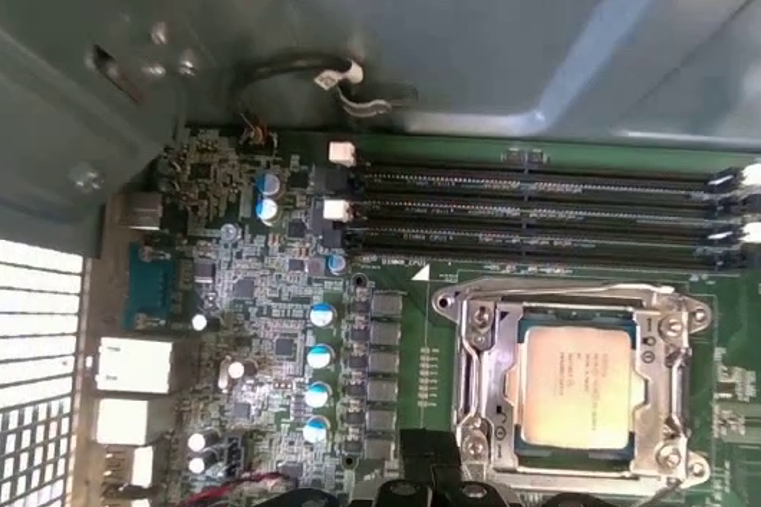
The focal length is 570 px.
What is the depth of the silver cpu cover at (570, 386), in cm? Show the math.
Actual size ≈ 8.0 cm
Edge pixels: (459, 382), (685, 392)
Size in pixels = √((685 - 459)² + (392 - 382)²) = 226 px
Distance = focal length · actual size / size in pixels = 570 · 8.0 / 226 = 20.2 cm
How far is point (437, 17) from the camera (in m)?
0.142
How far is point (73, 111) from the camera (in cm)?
12.4
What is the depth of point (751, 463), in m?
0.204
